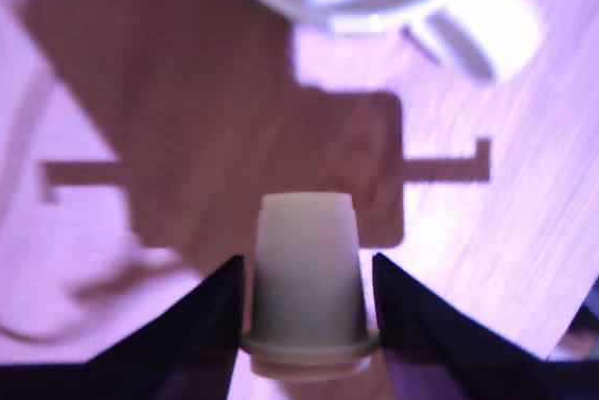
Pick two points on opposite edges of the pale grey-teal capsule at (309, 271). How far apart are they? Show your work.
Real span ~ 4.4 cm
Edge pixels: (309, 192), (309, 380)
Apparent span = 380 - 192 = 188 px
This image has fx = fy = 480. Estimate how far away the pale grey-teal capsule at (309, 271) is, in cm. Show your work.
Depth = focal length * real span / apparent span = 480 * 4.4 / 188 = 11.2 cm
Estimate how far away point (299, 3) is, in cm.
11.8
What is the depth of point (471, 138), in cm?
19.3
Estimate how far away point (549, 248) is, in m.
0.198
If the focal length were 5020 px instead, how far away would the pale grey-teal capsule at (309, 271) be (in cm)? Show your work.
Depth = focal length * real span / apparent span = 5020 * 4.4 / 188 = 117.5 cm
